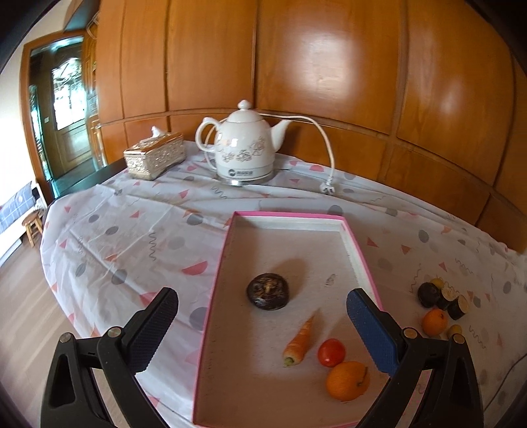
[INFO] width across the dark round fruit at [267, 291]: 4.6 cm
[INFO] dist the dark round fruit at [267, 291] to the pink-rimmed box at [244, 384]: 10.3 cm
